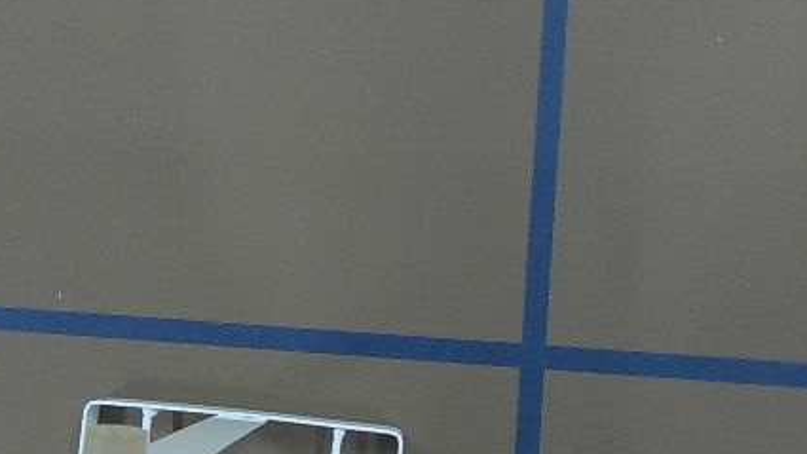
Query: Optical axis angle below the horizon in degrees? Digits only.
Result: 83
